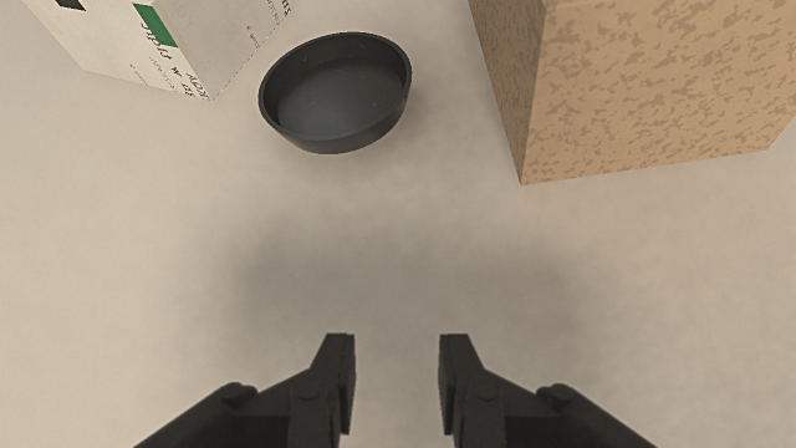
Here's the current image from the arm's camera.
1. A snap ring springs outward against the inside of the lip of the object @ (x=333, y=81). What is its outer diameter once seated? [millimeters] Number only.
72
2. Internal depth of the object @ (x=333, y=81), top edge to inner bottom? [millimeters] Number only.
11
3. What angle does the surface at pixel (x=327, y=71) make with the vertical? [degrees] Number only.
90
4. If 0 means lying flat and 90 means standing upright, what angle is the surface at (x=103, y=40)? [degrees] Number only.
90
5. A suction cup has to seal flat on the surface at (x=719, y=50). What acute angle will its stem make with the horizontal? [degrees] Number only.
0
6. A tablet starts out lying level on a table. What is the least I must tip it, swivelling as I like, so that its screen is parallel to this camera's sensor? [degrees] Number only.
33
